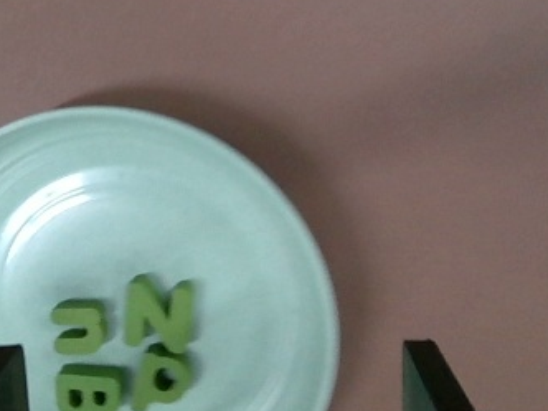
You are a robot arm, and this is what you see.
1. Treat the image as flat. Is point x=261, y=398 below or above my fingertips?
Below.
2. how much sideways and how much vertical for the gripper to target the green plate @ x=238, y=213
Right by 4 mm, up by 3 mm.
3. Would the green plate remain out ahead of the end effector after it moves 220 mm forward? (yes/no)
No.
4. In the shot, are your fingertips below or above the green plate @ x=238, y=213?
Below.
